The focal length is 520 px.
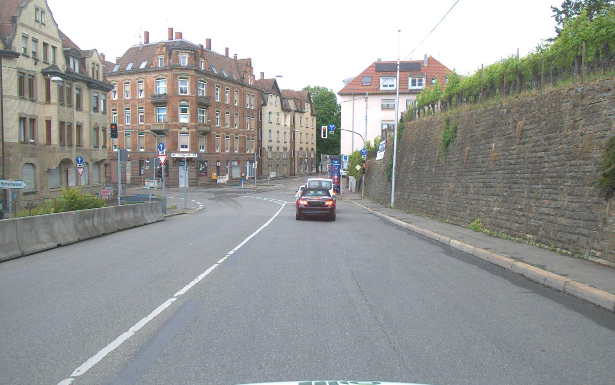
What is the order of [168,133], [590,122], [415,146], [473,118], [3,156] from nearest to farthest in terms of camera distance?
[590,122]
[473,118]
[415,146]
[3,156]
[168,133]

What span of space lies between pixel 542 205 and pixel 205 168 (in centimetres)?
6559

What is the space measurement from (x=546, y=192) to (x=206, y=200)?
1567 inches

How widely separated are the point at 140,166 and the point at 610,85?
232ft

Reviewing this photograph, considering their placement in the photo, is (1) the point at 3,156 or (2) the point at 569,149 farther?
(1) the point at 3,156

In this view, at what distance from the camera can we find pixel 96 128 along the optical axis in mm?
51373

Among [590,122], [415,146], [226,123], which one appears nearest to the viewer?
[590,122]

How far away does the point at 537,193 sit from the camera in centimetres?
1272

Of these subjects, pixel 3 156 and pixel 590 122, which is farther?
pixel 3 156

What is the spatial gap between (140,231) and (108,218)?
1.08 metres

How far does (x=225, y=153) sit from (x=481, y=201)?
66001 millimetres

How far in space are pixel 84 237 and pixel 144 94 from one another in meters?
62.2

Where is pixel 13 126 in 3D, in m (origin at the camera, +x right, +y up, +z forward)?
(-22.26, 4.43, 38.50)

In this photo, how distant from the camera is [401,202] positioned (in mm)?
30622

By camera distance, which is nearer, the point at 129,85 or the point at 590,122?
the point at 590,122

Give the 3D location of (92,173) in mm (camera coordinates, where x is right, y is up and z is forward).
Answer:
(-21965, 1547, 51620)

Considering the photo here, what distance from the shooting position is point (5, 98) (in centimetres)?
3822

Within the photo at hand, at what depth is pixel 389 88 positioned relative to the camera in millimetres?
71135

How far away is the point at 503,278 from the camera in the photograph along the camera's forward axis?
9183mm

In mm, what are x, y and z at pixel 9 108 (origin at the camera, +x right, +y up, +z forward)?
(-22434, 5668, 38220)

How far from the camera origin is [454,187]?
1996cm

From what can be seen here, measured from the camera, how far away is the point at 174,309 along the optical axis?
625 centimetres

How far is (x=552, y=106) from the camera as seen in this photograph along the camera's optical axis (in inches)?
508
